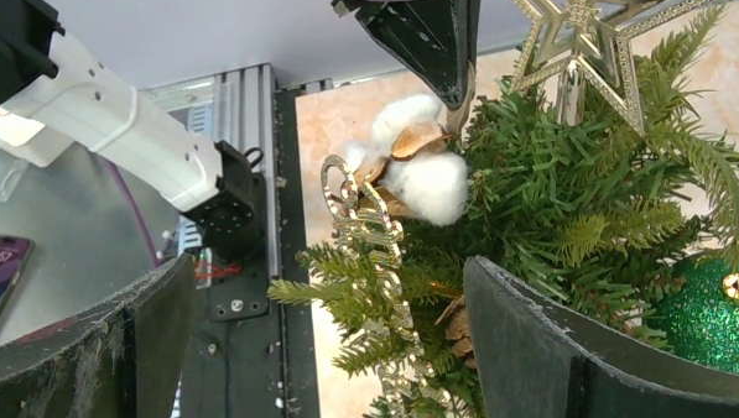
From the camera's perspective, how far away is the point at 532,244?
0.258 metres

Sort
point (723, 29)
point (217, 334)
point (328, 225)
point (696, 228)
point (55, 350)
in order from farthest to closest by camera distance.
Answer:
point (723, 29)
point (328, 225)
point (217, 334)
point (696, 228)
point (55, 350)

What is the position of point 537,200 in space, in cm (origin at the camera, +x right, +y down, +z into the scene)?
(7.6, -0.4, 24.7)

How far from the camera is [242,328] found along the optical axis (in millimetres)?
603

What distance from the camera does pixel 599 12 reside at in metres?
0.186

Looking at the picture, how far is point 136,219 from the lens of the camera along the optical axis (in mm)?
697

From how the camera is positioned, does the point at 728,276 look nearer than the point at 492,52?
Yes

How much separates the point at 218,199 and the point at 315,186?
183 mm

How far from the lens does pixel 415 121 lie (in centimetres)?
25.2

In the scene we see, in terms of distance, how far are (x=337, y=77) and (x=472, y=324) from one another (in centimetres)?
75.7

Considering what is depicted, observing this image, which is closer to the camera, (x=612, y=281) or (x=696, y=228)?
(x=696, y=228)

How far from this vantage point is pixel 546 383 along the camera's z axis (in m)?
0.093

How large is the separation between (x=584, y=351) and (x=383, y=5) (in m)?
0.266

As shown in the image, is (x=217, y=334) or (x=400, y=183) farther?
(x=217, y=334)

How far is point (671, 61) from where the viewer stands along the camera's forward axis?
0.226 meters

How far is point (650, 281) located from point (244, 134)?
60.5cm

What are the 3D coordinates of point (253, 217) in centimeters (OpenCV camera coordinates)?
(-12.4, 0.8, 56.6)

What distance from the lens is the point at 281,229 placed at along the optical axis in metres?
0.672

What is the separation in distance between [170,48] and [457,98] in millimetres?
591

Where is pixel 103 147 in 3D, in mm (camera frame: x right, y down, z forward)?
(-229, -53, 447)

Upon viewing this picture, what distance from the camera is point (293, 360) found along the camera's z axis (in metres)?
0.584

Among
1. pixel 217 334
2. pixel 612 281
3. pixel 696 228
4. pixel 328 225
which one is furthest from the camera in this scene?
pixel 328 225

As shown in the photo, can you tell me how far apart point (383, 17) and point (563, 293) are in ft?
0.613
